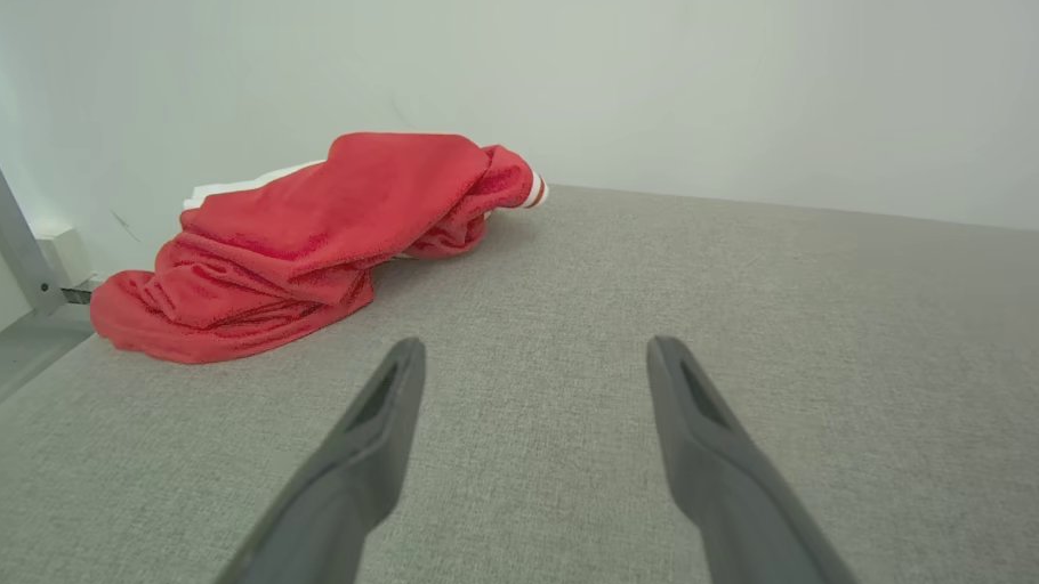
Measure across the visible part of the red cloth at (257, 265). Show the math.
Physical span ≈ 25.8 cm
Endpoints: (103, 335), (510, 151)
Span in the image = sqrt((510 - 103)^2 + (335 - 151)^2) = 447 px
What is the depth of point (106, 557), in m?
0.199
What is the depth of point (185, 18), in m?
0.642
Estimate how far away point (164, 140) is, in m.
0.725
